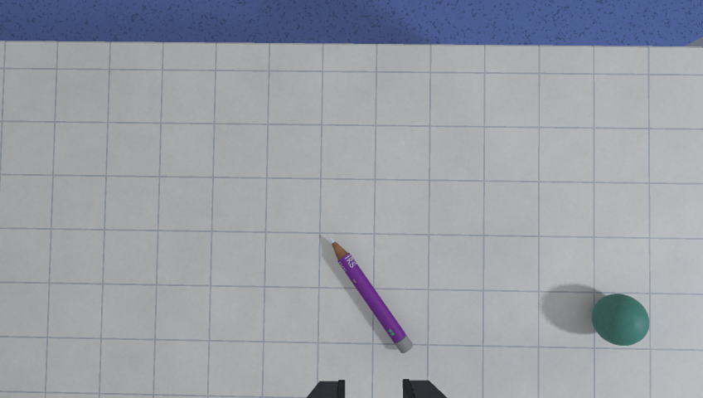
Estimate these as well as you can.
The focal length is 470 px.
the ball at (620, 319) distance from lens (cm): 38.3
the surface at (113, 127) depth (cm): 43.6
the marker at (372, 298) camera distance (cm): 41.4
